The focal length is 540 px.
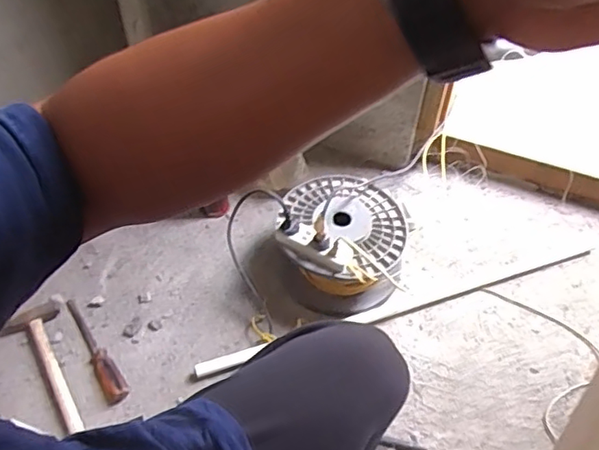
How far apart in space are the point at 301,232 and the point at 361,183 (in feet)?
0.69

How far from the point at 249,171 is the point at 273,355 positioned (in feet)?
1.15

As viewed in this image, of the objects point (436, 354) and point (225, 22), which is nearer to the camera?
point (225, 22)

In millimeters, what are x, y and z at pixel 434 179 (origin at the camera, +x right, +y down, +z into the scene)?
(317, -107, 1273)

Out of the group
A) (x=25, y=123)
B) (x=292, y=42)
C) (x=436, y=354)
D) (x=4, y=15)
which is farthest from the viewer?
(x=4, y=15)

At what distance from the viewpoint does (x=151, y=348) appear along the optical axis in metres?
1.04

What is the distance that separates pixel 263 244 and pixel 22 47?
2.151 feet

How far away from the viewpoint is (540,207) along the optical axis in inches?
48.51

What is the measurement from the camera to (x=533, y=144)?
158.8 centimetres

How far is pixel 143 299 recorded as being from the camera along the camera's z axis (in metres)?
1.11

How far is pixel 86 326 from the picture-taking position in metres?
1.08

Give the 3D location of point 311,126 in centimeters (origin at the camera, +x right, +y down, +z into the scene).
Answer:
(0.6, -4.8, 26.4)

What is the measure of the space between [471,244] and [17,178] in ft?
3.40

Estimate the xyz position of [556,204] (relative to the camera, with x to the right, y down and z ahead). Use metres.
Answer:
(0.591, -0.048, 1.244)

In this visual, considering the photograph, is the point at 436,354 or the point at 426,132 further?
the point at 426,132

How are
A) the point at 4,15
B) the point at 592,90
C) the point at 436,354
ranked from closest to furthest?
the point at 436,354 → the point at 4,15 → the point at 592,90

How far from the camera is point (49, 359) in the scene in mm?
1013

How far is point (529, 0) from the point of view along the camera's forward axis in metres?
0.18

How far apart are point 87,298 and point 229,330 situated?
317 millimetres

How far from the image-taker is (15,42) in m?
1.13

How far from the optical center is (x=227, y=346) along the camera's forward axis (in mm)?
1035

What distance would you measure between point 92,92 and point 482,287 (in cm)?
96.0

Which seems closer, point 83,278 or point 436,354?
point 436,354
